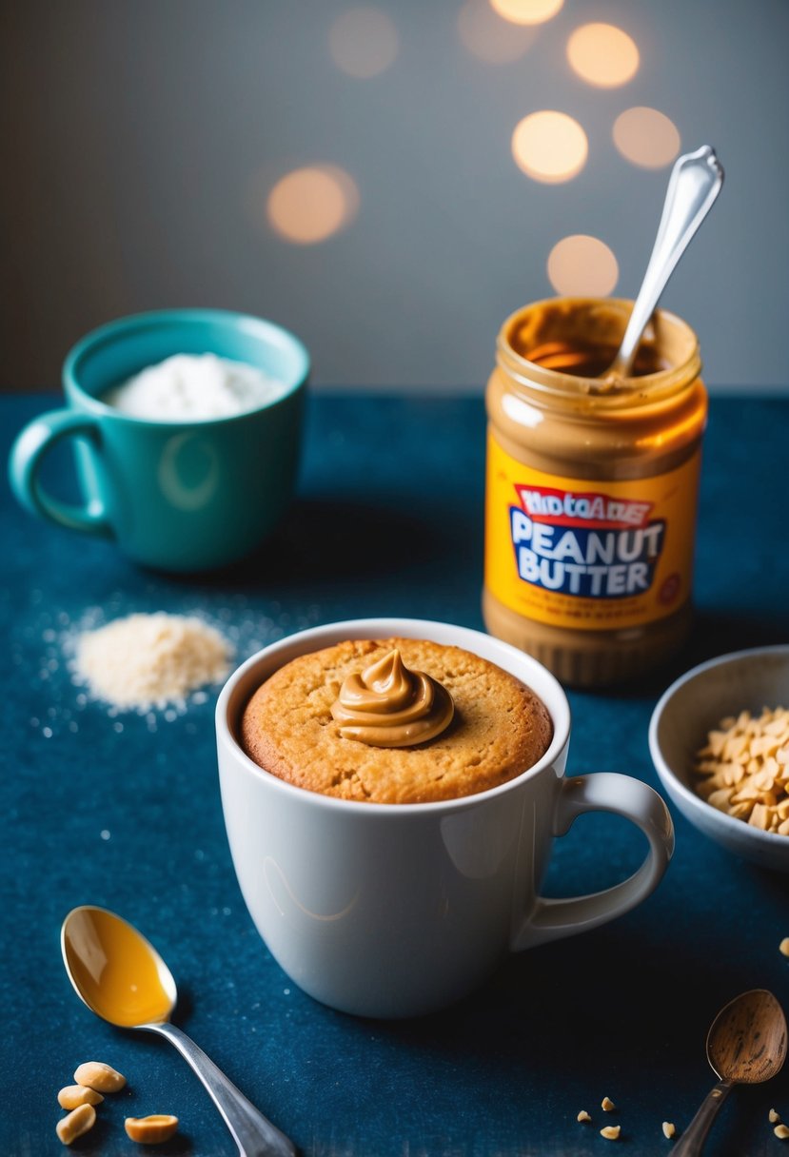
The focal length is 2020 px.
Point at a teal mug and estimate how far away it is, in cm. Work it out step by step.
Pixel: (178, 457)
Opposite edges: (19, 499), (304, 397)
Apparent span = sqrt((304 - 19)^2 + (499 - 397)^2) = 303 px
True span ≈ 11.1 cm
Distance = focal length * true span / apparent span = 2020 * 11.1 / 303 = 74.0 cm
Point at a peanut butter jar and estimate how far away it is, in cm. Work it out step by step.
Pixel: (590, 488)
Opposite edges: (590, 686), (594, 301)
Apparent span = sqrt((594 - 590)^2 + (686 - 301)^2) = 385 px
True span ≈ 12.6 cm
Distance = focal length * true span / apparent span = 2020 * 12.6 / 385 = 66.1 cm
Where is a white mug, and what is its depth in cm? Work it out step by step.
Pixel: (414, 857)
Opposite edges: (230, 851), (667, 857)
Apparent span = sqrt((667 - 230)^2 + (857 - 851)^2) = 437 px
True span ≈ 11.6 cm
Distance = focal length * true span / apparent span = 2020 * 11.6 / 437 = 53.6 cm
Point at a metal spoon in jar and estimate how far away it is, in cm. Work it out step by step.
Pixel: (671, 242)
Opposite edges: (613, 381), (708, 145)
Apparent span = sqrt((708 - 613)^2 + (381 - 145)^2) = 254 px
True span ≈ 8.2 cm
Distance = focal length * true span / apparent span = 2020 * 8.2 / 254 = 65.2 cm
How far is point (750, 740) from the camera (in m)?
0.626
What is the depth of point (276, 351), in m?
0.779
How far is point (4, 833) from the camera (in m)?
0.629
